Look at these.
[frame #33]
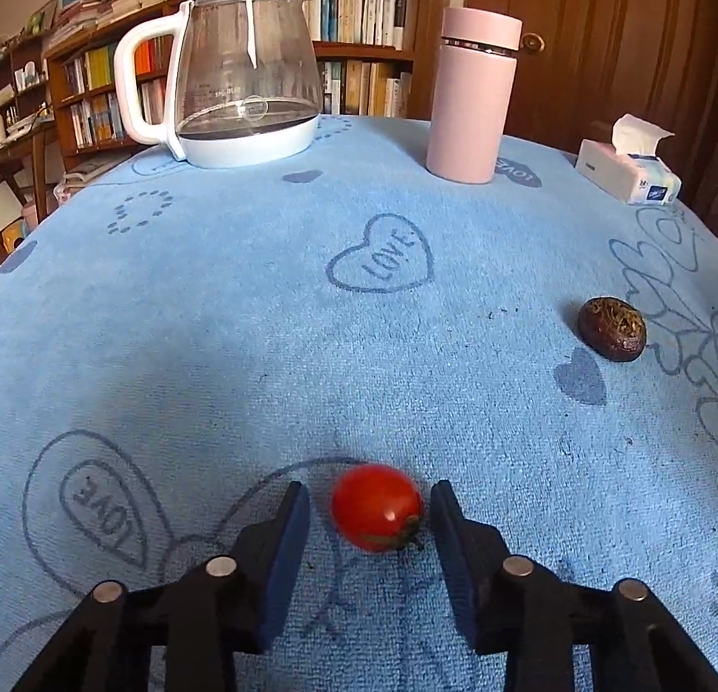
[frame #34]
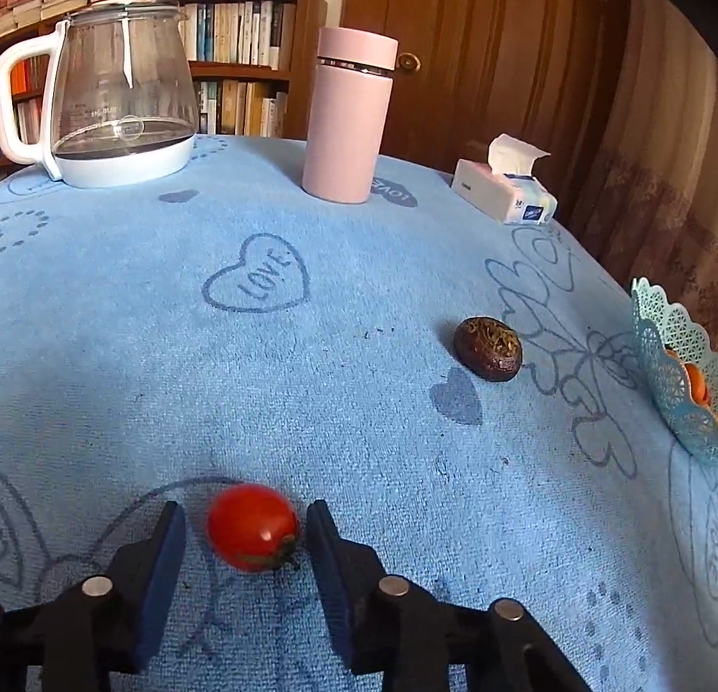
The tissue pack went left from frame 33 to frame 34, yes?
Yes

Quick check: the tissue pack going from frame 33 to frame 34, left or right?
Left

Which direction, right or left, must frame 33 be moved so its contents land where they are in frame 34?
Left

